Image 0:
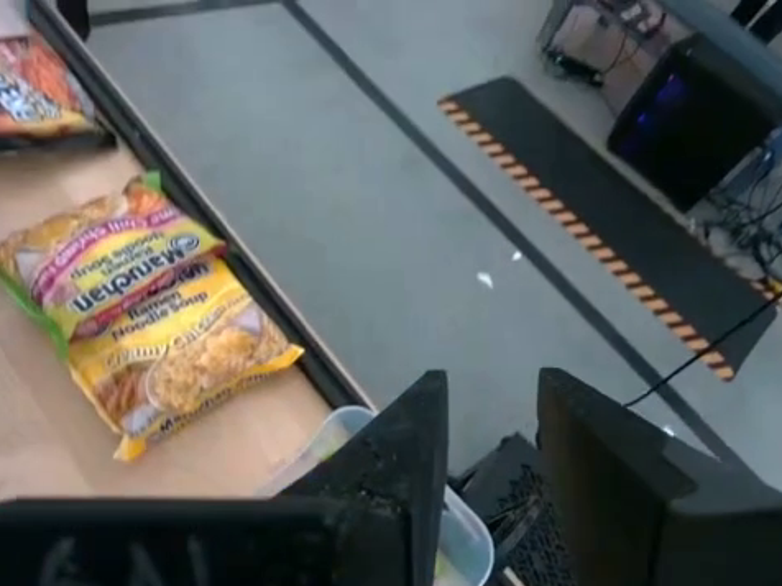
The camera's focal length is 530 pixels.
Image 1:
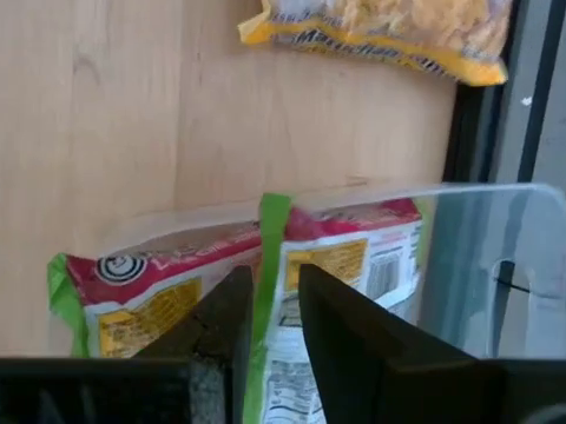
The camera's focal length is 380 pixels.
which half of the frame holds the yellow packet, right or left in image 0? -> left
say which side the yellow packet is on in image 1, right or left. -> right
